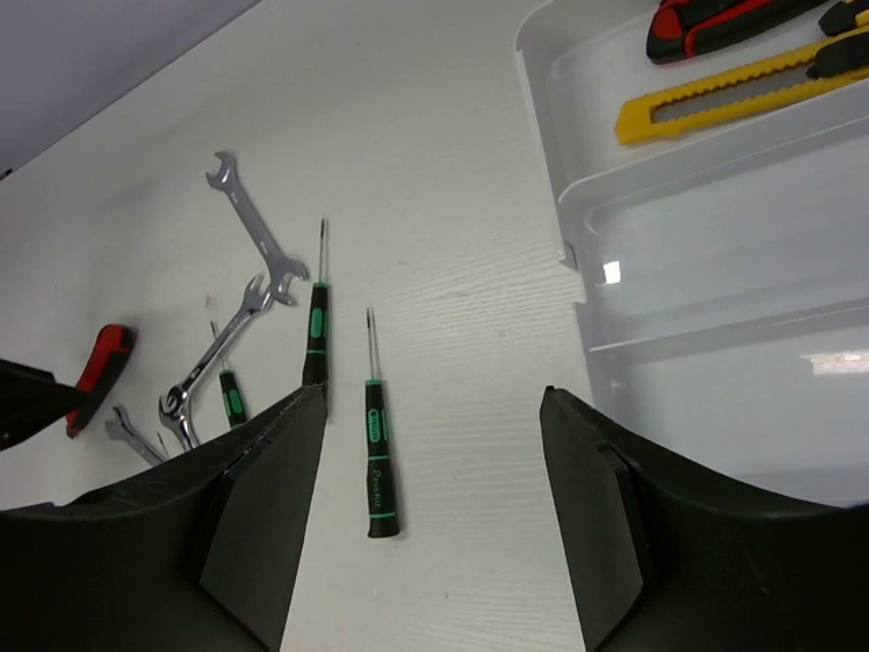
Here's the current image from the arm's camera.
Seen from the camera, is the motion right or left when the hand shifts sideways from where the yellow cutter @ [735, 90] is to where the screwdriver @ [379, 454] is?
Left.
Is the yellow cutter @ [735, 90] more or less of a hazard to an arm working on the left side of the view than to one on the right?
Less.
